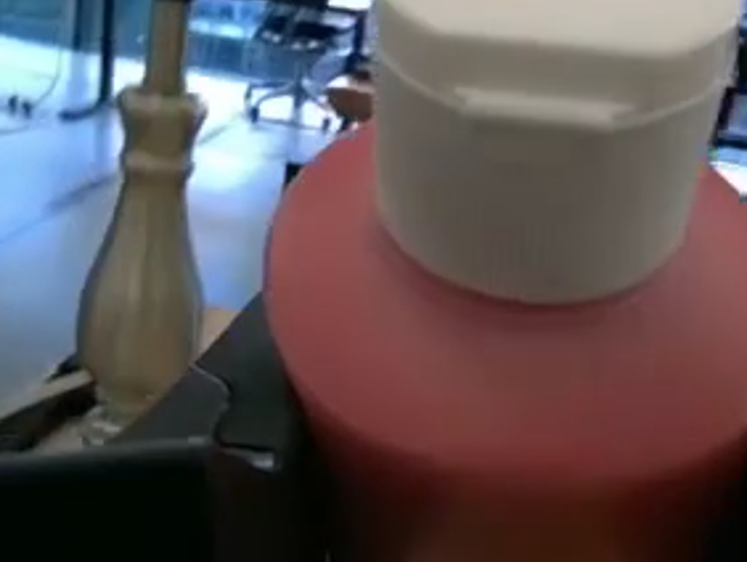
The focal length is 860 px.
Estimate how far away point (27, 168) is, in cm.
343.4
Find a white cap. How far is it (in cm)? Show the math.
Position in the image: (554, 1)
Endpoints: (377, 100), (719, 100)
Span in the image = 719 - 377 = 342 px
Physical span ~ 2.5 cm
Distance from the camera = focal length * physical span / span in the image = 860 * 2.5 / 342 = 6.3 cm
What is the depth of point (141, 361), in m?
0.388
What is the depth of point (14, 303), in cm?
237.5
